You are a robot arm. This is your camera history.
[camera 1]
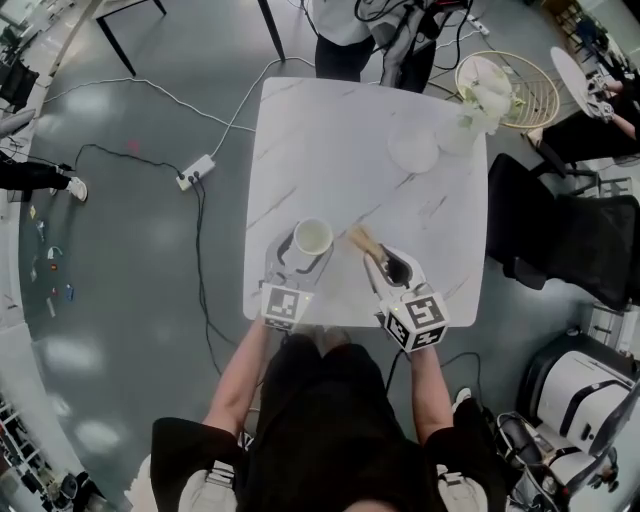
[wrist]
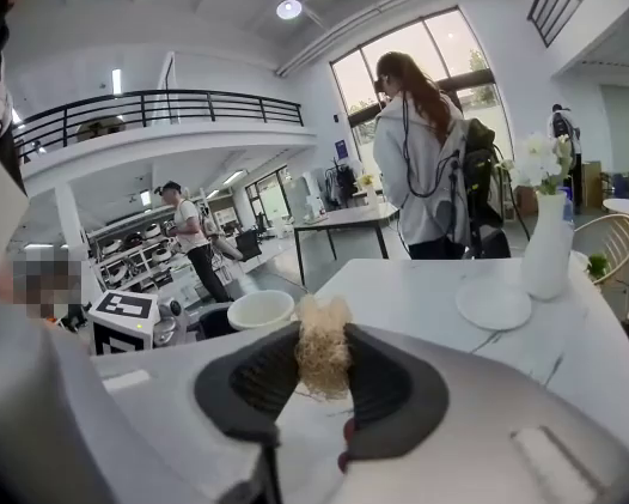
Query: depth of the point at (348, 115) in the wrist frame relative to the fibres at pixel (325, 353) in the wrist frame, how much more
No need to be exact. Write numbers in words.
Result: three hundred sixty-eight centimetres
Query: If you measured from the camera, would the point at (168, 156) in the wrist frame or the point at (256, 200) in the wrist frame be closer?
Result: the point at (168, 156) in the wrist frame
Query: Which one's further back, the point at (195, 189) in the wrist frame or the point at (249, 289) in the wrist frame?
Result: the point at (195, 189) in the wrist frame
